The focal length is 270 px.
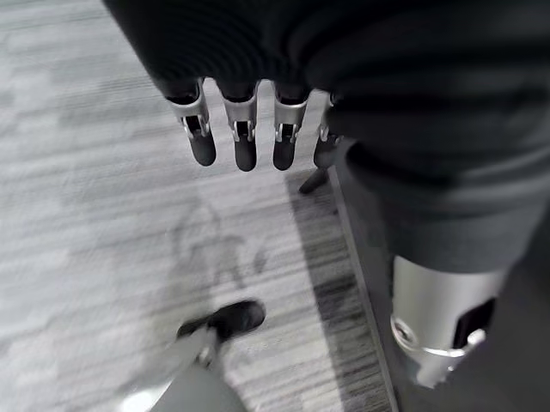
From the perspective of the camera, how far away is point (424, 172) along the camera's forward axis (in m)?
0.062

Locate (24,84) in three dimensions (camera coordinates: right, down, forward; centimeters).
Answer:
(-57.9, -32.0, 59.3)

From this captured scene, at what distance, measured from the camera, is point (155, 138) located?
0.614 metres

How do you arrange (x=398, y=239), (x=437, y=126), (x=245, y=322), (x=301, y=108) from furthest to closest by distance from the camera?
(x=245, y=322) > (x=301, y=108) > (x=398, y=239) > (x=437, y=126)

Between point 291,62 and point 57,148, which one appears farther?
point 57,148

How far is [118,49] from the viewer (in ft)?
2.072

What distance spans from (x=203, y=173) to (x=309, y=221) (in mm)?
275

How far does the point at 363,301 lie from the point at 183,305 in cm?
41.1

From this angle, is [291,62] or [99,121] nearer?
[291,62]

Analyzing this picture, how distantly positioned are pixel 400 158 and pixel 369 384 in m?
0.691

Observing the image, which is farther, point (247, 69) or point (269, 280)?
point (269, 280)

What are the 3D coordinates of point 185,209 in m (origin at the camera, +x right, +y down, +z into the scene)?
(-0.213, -0.032, 0.600)

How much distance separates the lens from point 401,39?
1.92 inches

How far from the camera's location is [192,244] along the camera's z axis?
23.30 inches

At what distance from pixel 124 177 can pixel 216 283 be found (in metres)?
0.314

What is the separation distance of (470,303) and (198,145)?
147 millimetres

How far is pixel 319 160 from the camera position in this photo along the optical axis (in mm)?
179

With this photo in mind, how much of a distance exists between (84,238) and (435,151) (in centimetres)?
67.5

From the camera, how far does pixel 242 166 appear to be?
0.192m

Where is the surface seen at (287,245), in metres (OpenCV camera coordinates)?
(0.019, 0.049, 0.623)

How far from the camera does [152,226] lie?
1.924ft

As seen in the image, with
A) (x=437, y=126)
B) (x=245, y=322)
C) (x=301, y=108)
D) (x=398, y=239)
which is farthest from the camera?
(x=245, y=322)

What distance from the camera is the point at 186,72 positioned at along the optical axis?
76 millimetres
